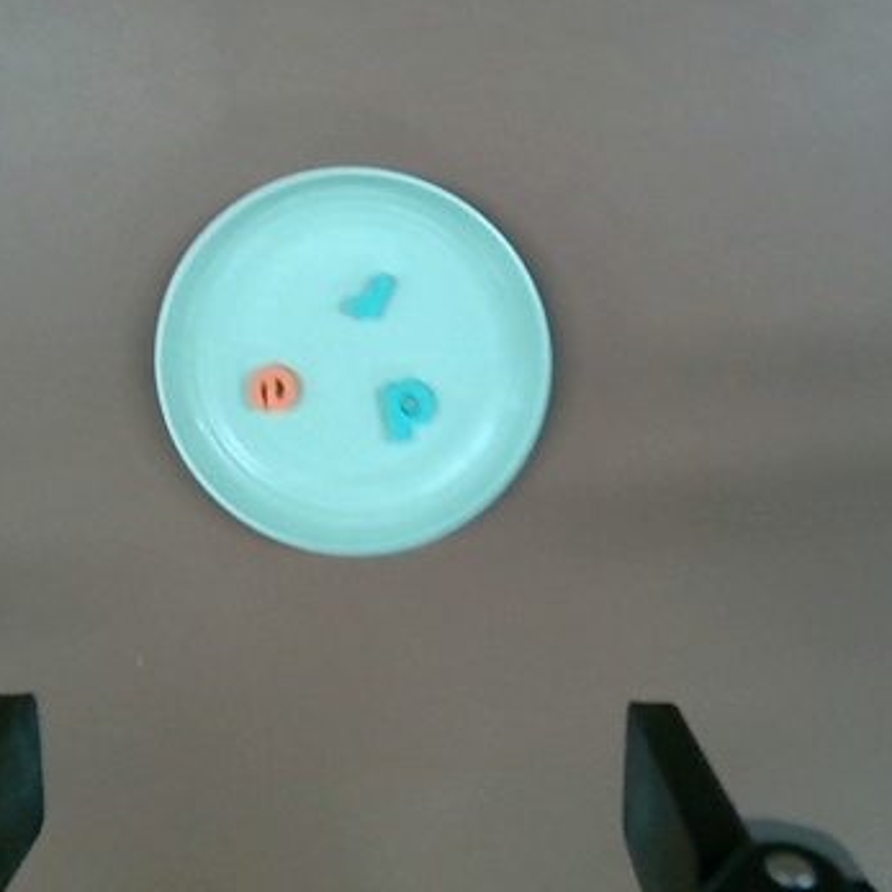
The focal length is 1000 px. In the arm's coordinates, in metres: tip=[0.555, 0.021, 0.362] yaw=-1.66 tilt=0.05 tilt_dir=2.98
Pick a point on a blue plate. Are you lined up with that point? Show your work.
Blue plate: pixel (353, 332)
Spot straight below the gripper: (382, 361)
Gap right in the picture ≈ -0.014 m
Gap up in the picture ≈ 0.016 m
Picture right, in the arm's axes = (cos(yaw), sin(yaw)) = (cos(-1.66), sin(-1.66)) = (-0.089, -0.996)
Picture up, in the arm's axes = (-sin(yaw), cos(yaw)) = (0.996, -0.089)
Move = gap right × picture right + gap up × picture up = -0.014 × (-0.089, -0.996) + 0.016 × (0.996, -0.089) = (0.017, 0.013) m
New position = tip + move = (0.555, 0.021) + (0.017, 0.013) = (0.572, 0.034) m
Distance to move = √(0.017² + 0.013²) = 0.021 m
Lined up (within 0.02 m)? 0.021 ≥ 0.02, so no
